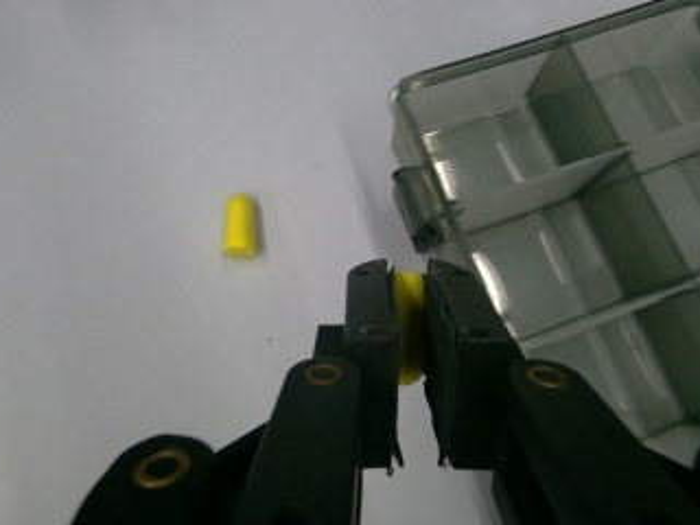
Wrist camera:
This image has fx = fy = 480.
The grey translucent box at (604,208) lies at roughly 17.6 centimeters from the camera.
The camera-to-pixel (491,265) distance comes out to 18.8 centimeters.
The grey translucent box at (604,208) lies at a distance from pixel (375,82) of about 10.9 centimeters.
